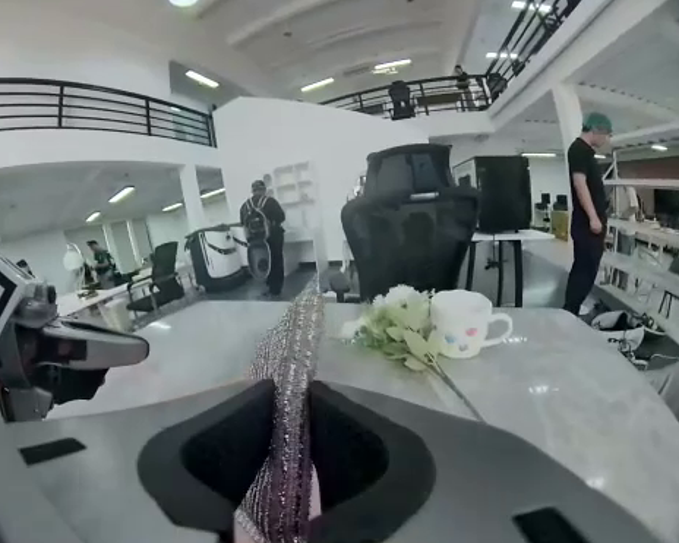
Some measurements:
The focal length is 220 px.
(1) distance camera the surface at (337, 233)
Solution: Roughly 3.72 metres
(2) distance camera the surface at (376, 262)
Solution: Roughly 0.84 metres
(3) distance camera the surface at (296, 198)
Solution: Roughly 3.60 metres
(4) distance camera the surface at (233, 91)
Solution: Roughly 3.76 metres
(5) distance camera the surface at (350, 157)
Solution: Roughly 3.33 metres
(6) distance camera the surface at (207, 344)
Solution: Roughly 0.46 metres
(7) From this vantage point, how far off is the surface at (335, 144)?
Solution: Roughly 3.29 metres
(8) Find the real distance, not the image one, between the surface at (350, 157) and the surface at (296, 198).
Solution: Roughly 1.11 metres
